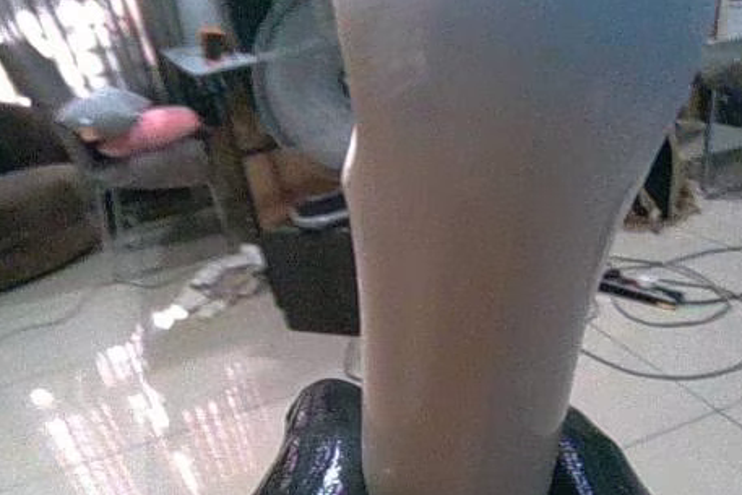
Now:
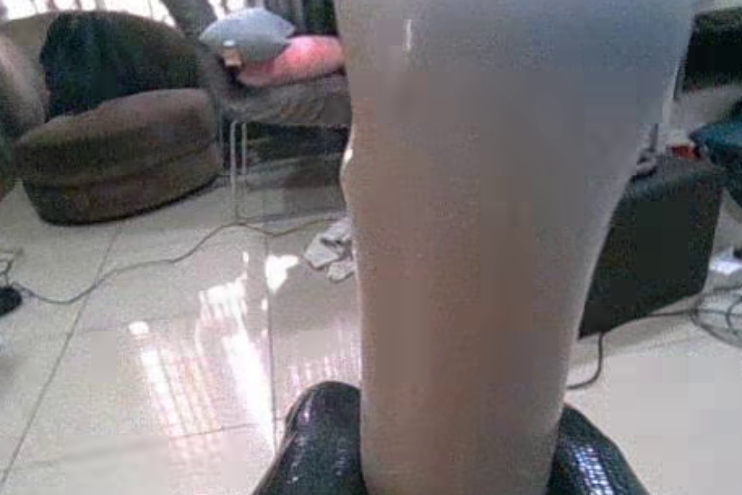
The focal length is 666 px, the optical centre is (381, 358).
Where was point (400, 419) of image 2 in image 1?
on the gripper
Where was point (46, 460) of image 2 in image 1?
out of view
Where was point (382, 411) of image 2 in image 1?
on the gripper
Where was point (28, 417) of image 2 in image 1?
out of view
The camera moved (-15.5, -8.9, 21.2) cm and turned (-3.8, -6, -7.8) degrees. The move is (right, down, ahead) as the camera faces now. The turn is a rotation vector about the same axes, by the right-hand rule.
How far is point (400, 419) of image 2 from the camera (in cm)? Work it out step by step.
In image 1: it moves with the camera, so can't triangulate
Depth: about 6.2 cm
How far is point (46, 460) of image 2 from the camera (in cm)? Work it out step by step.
In image 1: out of view, so can't triangulate
Depth: about 123.4 cm
